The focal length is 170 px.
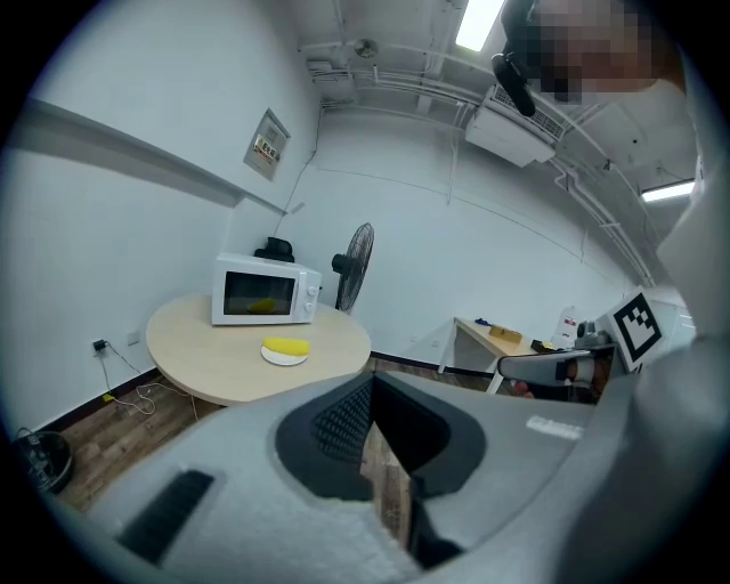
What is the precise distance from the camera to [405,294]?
1.934 m

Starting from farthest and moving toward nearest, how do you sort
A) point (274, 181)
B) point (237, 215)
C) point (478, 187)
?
point (478, 187)
point (274, 181)
point (237, 215)

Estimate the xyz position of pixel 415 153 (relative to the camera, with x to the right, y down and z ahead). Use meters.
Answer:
(0.566, -1.656, 1.730)

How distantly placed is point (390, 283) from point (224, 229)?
67.80 inches

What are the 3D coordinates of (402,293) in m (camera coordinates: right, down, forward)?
(0.377, 0.042, 1.935)

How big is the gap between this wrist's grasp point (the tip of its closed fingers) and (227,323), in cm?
69.6

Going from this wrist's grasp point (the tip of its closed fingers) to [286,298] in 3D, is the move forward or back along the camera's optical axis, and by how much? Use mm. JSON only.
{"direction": "forward", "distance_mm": 584}

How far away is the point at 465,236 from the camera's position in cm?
181.5

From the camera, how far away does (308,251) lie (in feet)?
6.317

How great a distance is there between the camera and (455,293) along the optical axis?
74.91 inches

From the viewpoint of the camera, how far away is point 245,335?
0.542 metres

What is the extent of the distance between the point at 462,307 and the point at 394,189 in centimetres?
159.7

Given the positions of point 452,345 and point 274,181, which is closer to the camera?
point 274,181

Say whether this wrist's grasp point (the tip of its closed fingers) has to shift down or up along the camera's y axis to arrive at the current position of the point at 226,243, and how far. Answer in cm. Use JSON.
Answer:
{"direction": "up", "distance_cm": 45.6}

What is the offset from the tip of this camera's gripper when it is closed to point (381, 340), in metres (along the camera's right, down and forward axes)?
(0.145, 0.557, 1.917)

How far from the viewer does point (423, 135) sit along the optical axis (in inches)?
66.38

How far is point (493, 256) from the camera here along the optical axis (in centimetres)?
181.7

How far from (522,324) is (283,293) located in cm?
279.5

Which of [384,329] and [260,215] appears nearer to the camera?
[260,215]

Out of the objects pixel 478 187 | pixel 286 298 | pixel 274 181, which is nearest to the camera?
pixel 286 298

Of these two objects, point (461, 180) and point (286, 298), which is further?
point (461, 180)

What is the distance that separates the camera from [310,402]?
64 millimetres

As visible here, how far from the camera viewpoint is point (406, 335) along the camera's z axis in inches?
78.83

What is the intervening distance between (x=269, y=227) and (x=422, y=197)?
1.733 metres

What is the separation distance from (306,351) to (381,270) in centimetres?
148.5

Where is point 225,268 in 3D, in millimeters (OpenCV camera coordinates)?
(-499, -74, 497)

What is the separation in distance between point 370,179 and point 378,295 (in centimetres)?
136.1
